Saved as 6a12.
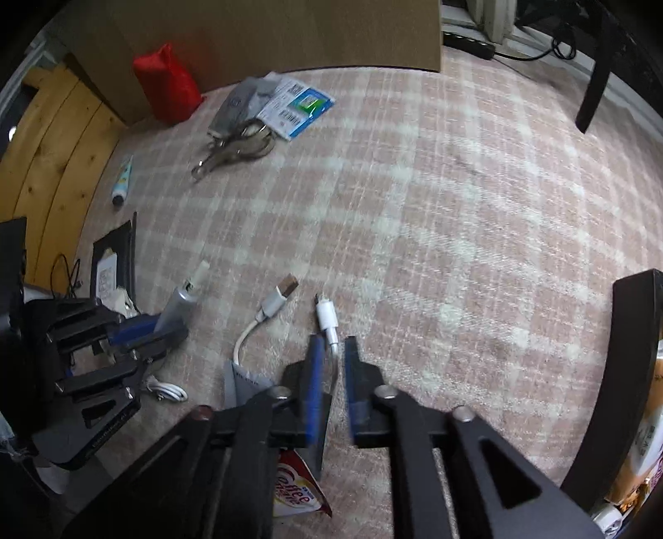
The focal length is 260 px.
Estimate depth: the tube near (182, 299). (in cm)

about 16.7 cm

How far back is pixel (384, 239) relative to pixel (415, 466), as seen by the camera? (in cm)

about 12.6 cm

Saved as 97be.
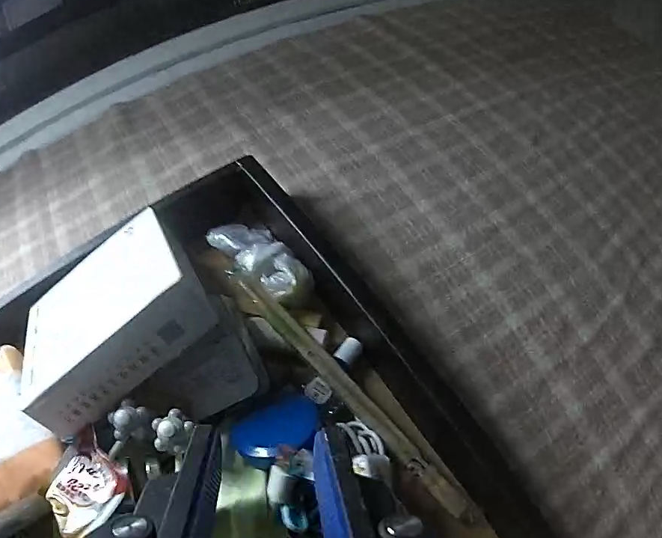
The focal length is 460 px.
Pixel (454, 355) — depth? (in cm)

about 27.9 cm

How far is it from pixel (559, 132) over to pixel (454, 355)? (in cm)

about 27.0 cm

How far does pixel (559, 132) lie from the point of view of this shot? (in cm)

about 40.2 cm

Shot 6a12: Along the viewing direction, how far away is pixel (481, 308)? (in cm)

about 14.6 cm

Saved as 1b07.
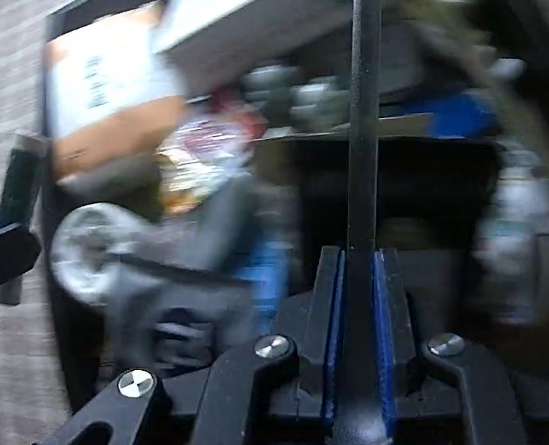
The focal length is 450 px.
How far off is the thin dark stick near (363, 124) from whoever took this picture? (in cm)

about 11.3 cm

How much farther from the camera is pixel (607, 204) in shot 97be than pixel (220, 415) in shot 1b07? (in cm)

28.2 cm

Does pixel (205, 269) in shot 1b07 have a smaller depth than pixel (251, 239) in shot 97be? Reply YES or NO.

YES

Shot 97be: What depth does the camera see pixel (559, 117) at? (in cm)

about 41.5 cm

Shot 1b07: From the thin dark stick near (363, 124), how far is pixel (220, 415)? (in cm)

about 8.0 cm

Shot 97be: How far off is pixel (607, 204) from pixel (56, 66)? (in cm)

about 57.5 cm

